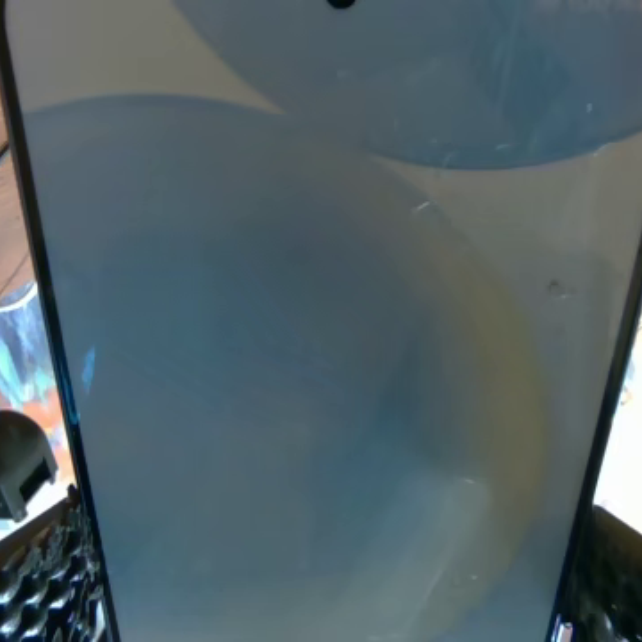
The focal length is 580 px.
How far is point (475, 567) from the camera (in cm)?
8.6
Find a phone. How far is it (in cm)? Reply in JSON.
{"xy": [346, 184], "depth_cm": 7.0}
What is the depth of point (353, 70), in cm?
6.4
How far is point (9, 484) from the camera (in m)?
0.47
